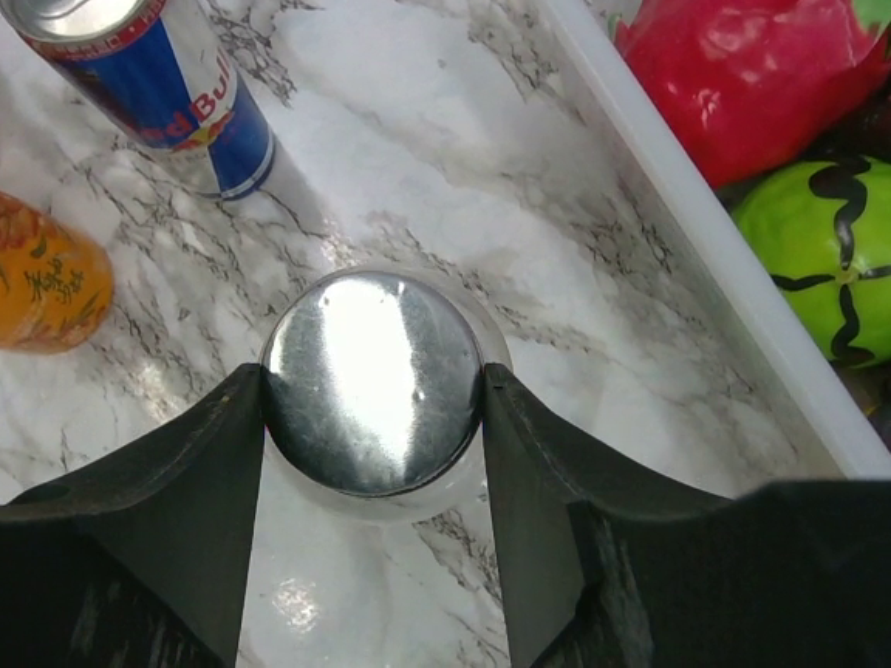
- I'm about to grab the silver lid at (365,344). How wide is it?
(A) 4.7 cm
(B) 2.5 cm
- A
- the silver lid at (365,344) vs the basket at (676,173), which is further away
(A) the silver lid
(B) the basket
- B
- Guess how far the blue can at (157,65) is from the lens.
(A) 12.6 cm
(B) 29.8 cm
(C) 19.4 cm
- C
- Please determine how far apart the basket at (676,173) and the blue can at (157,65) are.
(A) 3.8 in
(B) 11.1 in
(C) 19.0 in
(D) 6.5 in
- D
